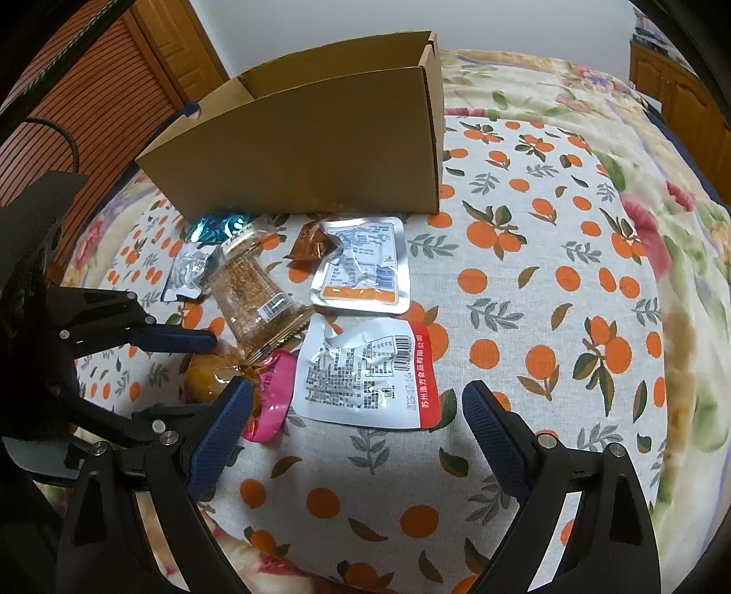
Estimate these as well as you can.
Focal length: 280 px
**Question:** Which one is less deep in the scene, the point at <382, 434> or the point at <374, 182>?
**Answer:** The point at <382, 434>

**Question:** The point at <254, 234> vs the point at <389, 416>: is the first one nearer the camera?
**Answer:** No

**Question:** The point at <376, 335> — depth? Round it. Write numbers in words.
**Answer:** Sixteen centimetres

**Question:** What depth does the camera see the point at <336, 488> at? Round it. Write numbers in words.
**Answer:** Fourteen centimetres

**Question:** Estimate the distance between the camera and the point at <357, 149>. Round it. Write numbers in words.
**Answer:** Eighteen centimetres

